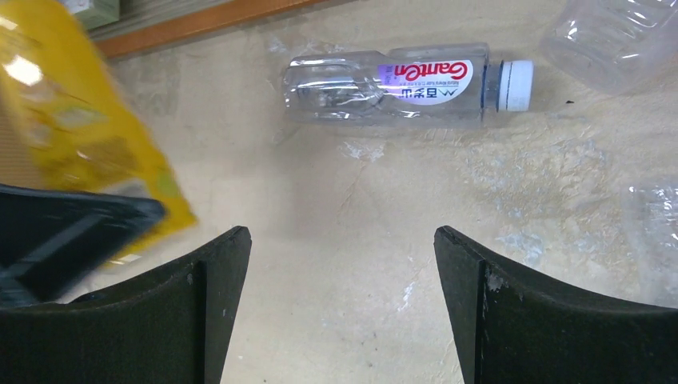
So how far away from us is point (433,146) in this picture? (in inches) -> The picture puts point (433,146) at a depth of 11.0 inches.
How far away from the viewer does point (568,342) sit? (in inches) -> Point (568,342) has a depth from the camera of 2.4 inches.
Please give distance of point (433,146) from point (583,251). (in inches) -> The direct distance between point (433,146) and point (583,251) works out to 5.1 inches.
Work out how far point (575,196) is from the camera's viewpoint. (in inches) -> The scene depth at point (575,196) is 9.4 inches.
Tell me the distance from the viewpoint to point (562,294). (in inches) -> Along the camera's viewing axis, point (562,294) is 3.0 inches out.
